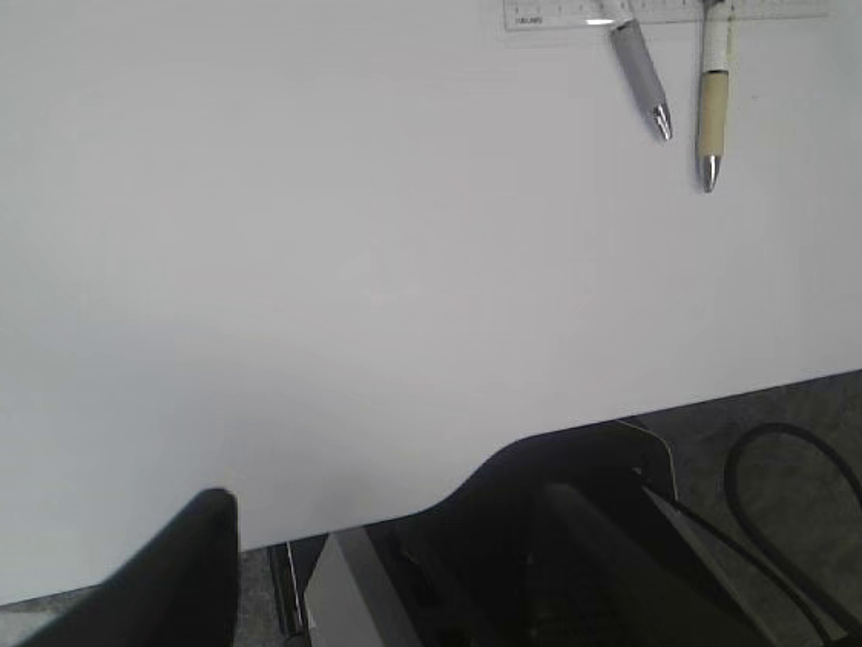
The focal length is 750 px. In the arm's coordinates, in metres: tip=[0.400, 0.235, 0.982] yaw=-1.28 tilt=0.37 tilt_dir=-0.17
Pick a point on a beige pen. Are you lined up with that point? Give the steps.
Beige pen: pixel (717, 42)
Going straight down, the gripper lands at: (297, 395)
Gap right in the picture ≈ 0.192 m
Gap up in the picture ≈ 0.162 m
Picture right, in the arm's axes = (cos(yaw), sin(yaw)) = (cos(-1.28), sin(-1.28)) = (0.287, -0.958)
Picture up, in the arm's axes = (-sin(yaw), cos(yaw)) = (0.958, 0.287)
Move = gap right * picture right + gap up * picture up = 0.192 * (0.287, -0.958) + 0.162 * (0.958, 0.287) = (0.210, -0.137) m
Goal = tip + move = (0.400, 0.235) + (0.210, -0.137) = (0.610, 0.098) m
Length of the move = sqrt(0.210^2 + (-0.137)^2) = 0.251 m
Lined up (within 0.02 m)? 0.251 >= 0.02, so no
